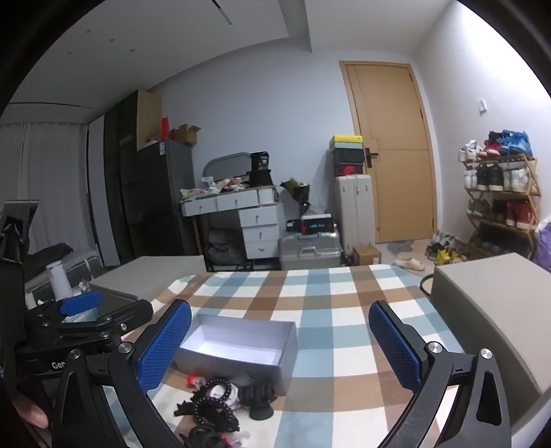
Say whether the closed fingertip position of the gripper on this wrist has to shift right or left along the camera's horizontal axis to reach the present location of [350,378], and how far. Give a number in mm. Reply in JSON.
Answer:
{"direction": "right", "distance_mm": 94}

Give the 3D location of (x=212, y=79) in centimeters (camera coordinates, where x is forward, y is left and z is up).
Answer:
(195.1, 84.9, 196.3)

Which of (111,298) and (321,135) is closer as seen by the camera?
(111,298)

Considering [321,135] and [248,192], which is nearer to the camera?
[248,192]

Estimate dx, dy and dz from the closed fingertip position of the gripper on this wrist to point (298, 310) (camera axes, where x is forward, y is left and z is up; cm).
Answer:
(30.8, -3.6, -11.5)

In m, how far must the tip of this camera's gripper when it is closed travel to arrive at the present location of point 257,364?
0.145

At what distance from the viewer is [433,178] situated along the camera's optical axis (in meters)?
1.823

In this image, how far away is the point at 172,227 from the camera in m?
1.956

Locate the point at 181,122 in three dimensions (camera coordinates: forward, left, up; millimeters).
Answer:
(2149, 1250, 1461)

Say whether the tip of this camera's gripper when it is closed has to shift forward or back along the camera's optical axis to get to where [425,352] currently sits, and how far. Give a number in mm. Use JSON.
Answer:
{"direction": "back", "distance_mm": 70}

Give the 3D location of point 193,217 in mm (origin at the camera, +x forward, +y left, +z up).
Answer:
(2064, 911, 230)

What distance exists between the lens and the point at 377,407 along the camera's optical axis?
17.8cm

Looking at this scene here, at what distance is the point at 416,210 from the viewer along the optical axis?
77.53 inches

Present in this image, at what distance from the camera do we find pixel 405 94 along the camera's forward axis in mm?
1650

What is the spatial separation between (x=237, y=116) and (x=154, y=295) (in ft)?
7.078

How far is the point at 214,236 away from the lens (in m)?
2.104

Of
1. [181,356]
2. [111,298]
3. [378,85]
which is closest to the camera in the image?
[181,356]

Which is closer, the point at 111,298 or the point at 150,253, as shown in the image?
the point at 111,298

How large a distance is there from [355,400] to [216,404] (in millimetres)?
170

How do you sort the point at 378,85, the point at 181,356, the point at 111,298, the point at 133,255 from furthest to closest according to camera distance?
the point at 133,255 > the point at 378,85 > the point at 111,298 > the point at 181,356

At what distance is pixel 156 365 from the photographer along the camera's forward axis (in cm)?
6.6

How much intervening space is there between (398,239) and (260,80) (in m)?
2.367

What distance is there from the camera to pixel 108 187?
2063mm

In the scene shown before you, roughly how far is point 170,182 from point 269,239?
44.94 inches

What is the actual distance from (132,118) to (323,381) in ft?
9.579

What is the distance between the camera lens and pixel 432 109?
1573mm

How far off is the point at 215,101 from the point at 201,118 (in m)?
0.250
